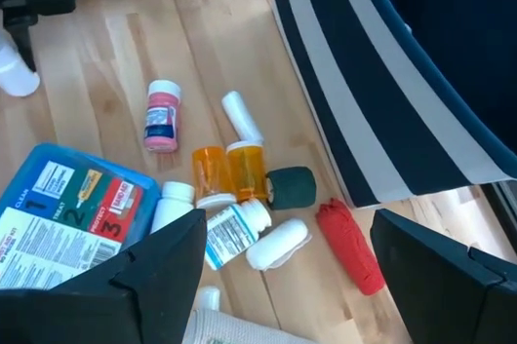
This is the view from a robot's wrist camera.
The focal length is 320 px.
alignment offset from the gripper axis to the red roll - Right 8.9 centimetres, then down 15.7 centimetres.
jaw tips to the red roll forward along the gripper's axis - 22.7 centimetres.
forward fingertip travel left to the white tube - 31.1 centimetres.
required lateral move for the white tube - Left.
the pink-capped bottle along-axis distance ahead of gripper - 26.8 centimetres.
